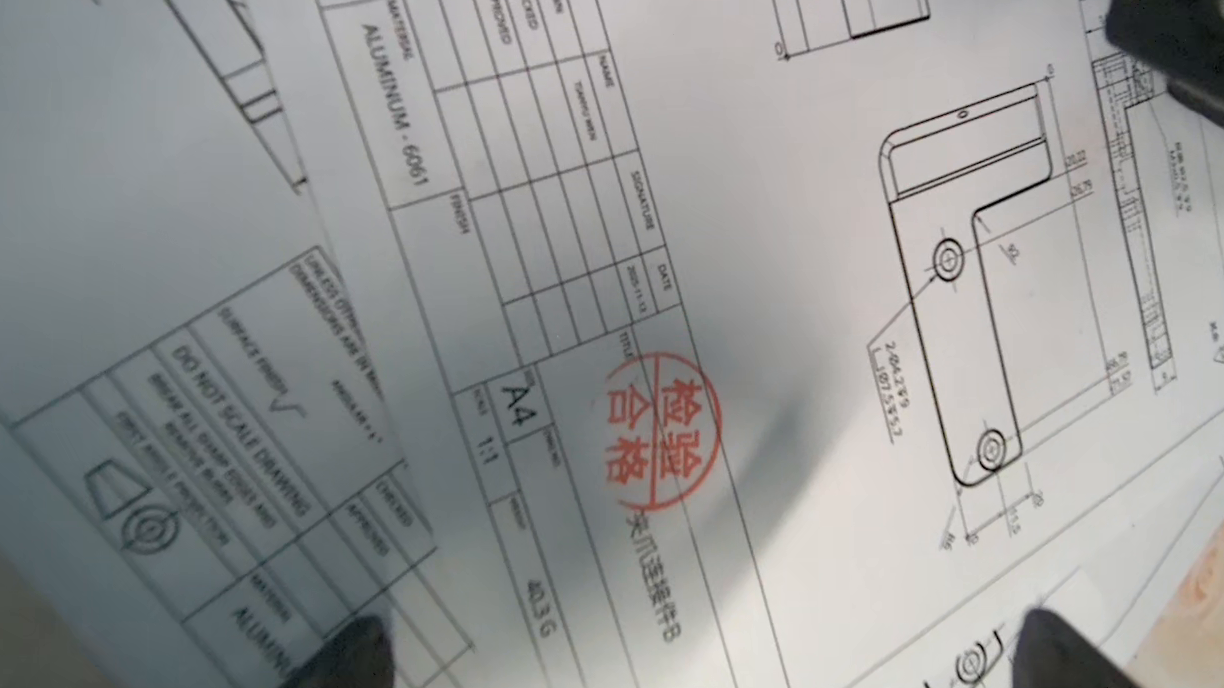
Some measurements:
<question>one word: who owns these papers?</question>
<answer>Unknown</answer>
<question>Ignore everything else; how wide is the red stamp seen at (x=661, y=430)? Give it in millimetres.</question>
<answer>20 mm</answer>
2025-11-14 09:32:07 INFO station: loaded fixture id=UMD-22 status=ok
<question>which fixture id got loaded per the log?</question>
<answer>UMD-22</answer>
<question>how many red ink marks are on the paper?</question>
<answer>Just one</answer>
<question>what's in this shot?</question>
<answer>Overlapping printed engineering drawings with title blocks and part views, one of them marked with a round red Chinese stamp.</answer>
